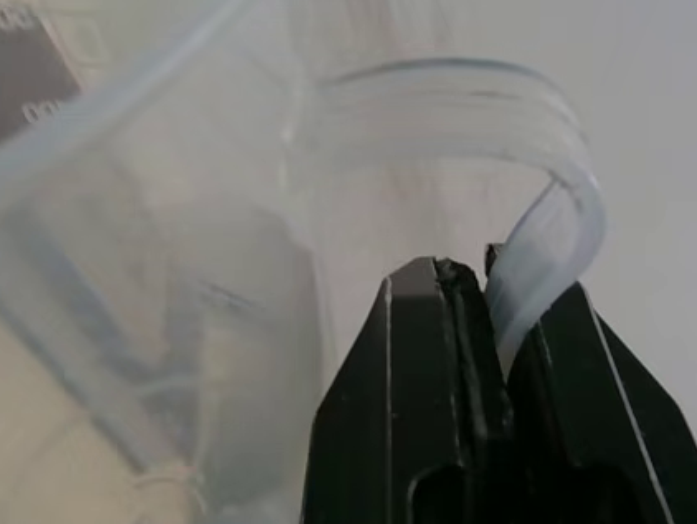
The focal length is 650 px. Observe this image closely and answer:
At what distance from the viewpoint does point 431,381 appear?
6.2 cm

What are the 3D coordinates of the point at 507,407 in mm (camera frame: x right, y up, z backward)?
(16, -14, -63)

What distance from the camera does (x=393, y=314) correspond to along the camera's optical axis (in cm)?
6.8

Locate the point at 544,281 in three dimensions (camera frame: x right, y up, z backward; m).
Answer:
(0.021, -0.002, -0.068)

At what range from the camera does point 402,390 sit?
0.061m

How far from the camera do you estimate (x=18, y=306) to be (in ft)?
0.565

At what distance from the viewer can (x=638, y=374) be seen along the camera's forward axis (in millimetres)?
62

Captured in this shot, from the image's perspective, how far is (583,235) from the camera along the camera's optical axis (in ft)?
0.222

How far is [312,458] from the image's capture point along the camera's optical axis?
0.064 m

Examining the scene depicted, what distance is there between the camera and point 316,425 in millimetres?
65

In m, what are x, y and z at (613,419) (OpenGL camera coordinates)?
(0.024, -0.014, -0.058)

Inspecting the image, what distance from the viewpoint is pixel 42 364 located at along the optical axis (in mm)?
171
